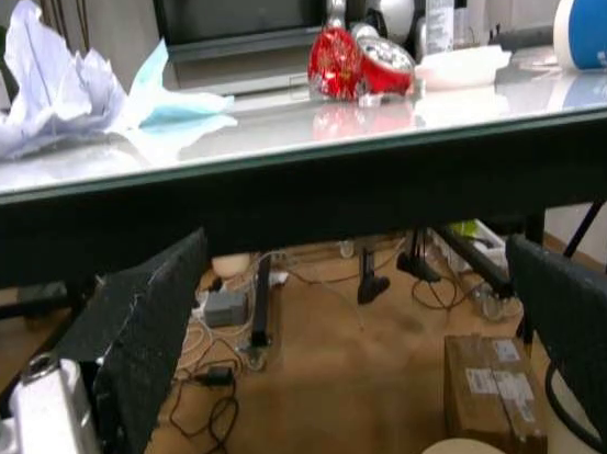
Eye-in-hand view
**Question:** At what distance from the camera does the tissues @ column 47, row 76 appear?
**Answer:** 32.2 cm

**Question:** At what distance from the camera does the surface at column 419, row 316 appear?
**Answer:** 149.7 cm

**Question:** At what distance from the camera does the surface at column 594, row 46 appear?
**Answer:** 30.4 cm

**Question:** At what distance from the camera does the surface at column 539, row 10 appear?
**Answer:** 171.4 cm

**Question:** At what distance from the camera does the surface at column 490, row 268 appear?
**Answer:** 140.7 cm

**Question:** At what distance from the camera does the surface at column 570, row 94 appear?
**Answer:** 22.4 cm

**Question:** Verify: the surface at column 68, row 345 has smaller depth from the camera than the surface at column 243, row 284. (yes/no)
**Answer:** yes

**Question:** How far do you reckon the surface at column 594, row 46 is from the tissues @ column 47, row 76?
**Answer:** 48.4 cm

